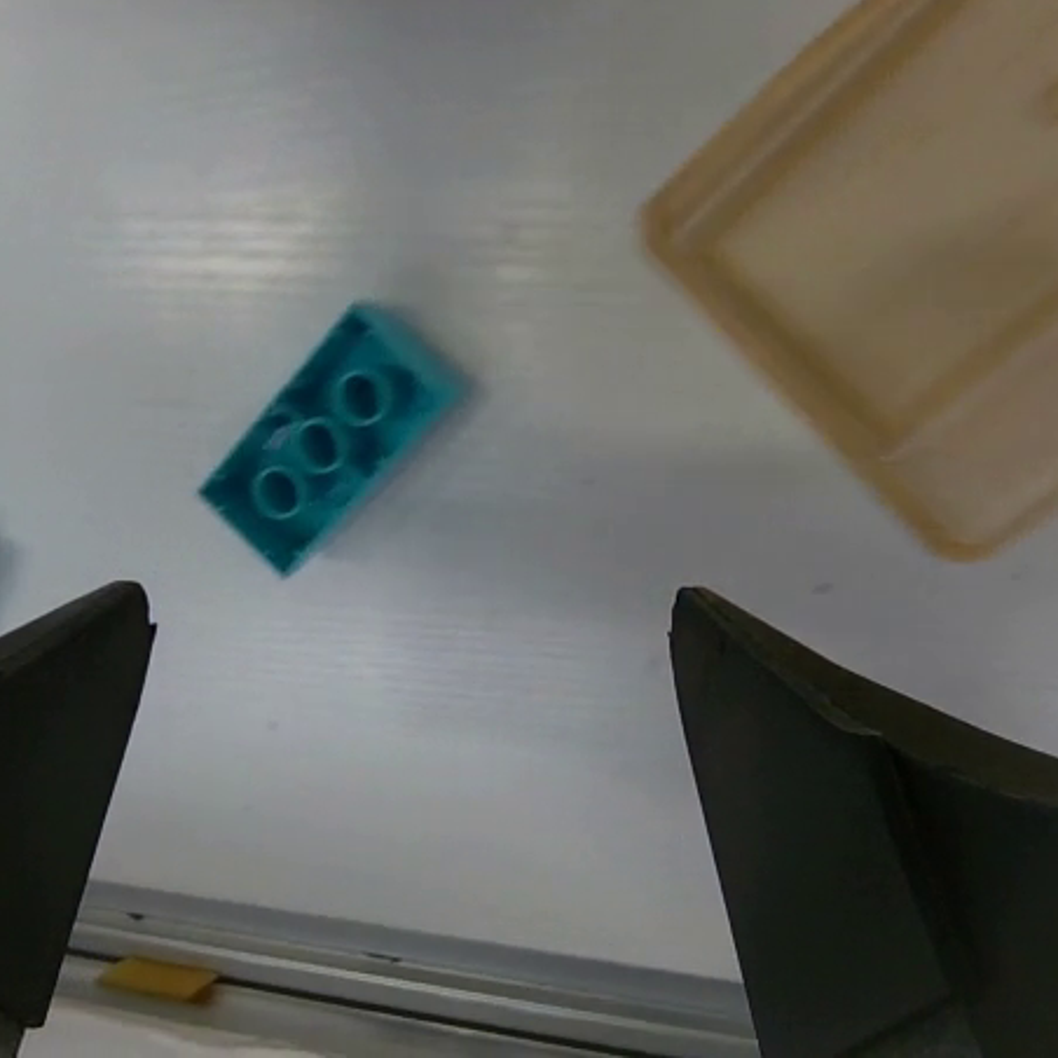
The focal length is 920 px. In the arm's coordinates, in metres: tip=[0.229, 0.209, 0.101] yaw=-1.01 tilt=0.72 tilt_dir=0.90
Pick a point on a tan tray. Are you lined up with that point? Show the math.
Tan tray: pixel (923, 228)
Going straight down, the gripper lands at: (518, 500)
Error right in the picture ≈ 0.087 m
Error up in the picture ≈ 0.066 m
Picture right, in the arm's axes = (cos(yaw), sin(yaw)) = (cos(-1.01), sin(-1.01)) = (0.532, -0.847)
Picture up, in the arm's axes = (-sin(yaw), cos(yaw)) = (0.847, 0.532)
Move = error right × picture right + error up × picture up = 0.087 × (0.532, -0.847) + 0.066 × (0.847, 0.532) = (0.102, -0.039) m
Target = tip + move = (0.229, 0.209) + (0.102, -0.039) = (0.331, 0.170) m
Distance to move = √(0.102² + (-0.039)²) = 0.109 m
Lined up (within 0.02 m)? 0.109 ≥ 0.02, so no
